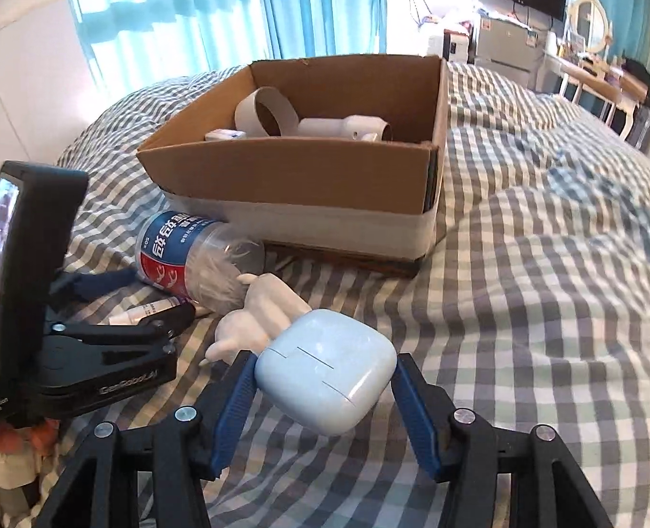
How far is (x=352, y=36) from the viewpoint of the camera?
1726 millimetres

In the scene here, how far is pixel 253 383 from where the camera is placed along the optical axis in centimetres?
10.5

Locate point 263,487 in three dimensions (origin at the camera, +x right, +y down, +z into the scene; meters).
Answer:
(-0.031, 0.111, 0.113)

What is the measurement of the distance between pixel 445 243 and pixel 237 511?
0.217 metres

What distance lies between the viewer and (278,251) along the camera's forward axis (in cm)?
23.0

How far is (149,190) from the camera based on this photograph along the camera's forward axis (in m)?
0.289

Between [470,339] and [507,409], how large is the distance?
5.2 centimetres

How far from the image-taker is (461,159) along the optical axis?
281mm

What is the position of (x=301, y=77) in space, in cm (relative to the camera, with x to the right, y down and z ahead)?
(-2.6, -20.8, 28.1)

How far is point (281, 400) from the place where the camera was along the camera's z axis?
0.097 metres

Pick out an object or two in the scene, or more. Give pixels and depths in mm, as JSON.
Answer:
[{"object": "pale blue case", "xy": [328, 370], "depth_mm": 99}, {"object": "cardboard box", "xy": [307, 176], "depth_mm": 158}, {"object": "bedspread", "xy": [541, 295], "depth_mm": 127}]

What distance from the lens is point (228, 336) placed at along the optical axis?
163 millimetres

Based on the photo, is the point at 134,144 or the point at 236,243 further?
the point at 134,144

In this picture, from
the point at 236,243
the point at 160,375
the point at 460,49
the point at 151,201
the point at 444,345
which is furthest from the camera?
the point at 460,49

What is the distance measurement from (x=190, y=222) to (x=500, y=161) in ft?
1.006

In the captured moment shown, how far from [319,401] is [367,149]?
11.1 cm

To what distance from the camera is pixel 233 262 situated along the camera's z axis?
0.181m

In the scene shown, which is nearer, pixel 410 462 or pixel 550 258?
pixel 410 462
